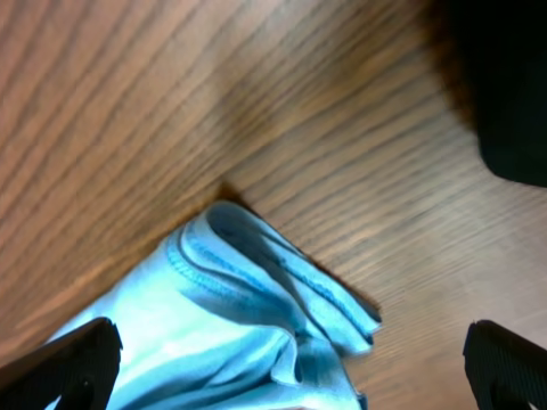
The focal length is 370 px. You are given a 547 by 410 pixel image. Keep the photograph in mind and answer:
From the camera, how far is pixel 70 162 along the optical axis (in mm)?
182

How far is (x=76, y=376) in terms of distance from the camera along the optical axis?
0.260ft

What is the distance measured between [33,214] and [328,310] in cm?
16.7

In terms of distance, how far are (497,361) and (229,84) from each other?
129mm

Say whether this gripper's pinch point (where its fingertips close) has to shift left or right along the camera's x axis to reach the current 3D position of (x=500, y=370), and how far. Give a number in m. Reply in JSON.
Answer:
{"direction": "right", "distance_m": 0.045}

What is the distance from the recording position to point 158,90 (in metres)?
0.157

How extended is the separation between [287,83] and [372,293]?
0.388 feet

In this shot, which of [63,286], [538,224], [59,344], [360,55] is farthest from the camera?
[63,286]

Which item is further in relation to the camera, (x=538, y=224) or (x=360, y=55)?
(x=538, y=224)

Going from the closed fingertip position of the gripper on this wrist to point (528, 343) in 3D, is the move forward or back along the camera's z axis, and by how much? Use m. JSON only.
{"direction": "back", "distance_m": 0.020}

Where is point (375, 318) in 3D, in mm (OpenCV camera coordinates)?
(58, 64, 205)

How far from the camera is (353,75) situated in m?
0.142

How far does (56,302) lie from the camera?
239mm

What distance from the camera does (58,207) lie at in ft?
0.651

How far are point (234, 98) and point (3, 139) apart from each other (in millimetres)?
117

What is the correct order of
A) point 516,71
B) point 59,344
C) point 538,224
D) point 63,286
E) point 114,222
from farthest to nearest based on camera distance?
point 63,286 → point 114,222 → point 538,224 → point 516,71 → point 59,344

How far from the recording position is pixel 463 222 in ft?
0.546

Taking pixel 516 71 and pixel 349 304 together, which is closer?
pixel 516 71

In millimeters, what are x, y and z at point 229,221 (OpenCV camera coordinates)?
(-21, 8, 179)

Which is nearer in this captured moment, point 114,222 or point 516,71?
point 516,71

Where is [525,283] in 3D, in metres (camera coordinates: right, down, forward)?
(0.127, 0.039, 0.178)

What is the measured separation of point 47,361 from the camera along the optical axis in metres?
0.071

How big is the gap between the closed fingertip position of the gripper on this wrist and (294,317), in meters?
0.105

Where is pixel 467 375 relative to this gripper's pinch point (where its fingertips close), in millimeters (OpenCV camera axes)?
(45, 9, -3)

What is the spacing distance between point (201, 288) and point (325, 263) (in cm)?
6.4

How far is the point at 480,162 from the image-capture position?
15.1 cm

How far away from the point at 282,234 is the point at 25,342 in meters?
0.213
